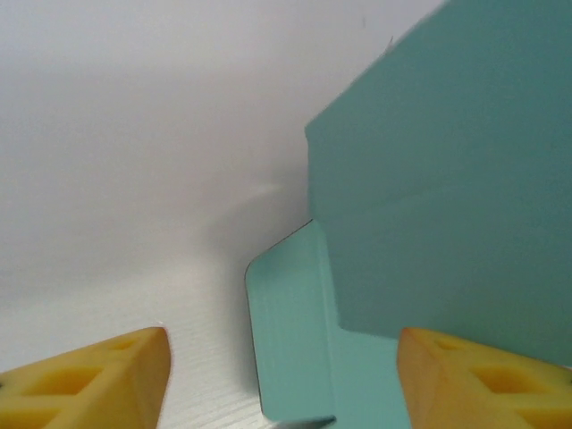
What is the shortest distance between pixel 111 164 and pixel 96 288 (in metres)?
0.053

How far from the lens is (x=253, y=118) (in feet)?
0.600

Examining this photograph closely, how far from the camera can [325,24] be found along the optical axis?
0.209m

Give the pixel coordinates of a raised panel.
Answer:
[447, 197]

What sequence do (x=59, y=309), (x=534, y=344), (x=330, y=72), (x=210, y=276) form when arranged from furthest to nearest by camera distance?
(x=330, y=72) → (x=210, y=276) → (x=59, y=309) → (x=534, y=344)

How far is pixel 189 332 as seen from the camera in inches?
6.20

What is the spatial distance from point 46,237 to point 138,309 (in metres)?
0.047

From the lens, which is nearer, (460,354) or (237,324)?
(460,354)

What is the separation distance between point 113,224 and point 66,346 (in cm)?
5.1

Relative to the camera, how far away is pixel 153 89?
0.538ft

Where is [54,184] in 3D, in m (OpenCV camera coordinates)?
(-0.094, -0.012, 0.143)

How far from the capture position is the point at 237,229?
0.172 meters

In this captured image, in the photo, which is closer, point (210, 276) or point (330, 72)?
point (210, 276)

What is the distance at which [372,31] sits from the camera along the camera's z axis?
22.3 centimetres

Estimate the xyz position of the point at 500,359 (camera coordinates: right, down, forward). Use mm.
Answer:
(45, 30, 72)

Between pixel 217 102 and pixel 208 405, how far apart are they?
144 millimetres

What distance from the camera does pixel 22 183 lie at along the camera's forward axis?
0.139 metres

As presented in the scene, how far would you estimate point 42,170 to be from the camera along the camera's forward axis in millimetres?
142
